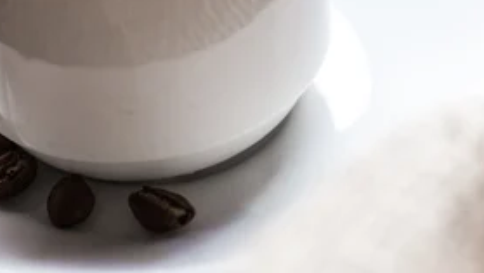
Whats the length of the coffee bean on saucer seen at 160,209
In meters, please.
0.011
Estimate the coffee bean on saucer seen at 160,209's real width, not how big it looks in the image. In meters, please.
0.007
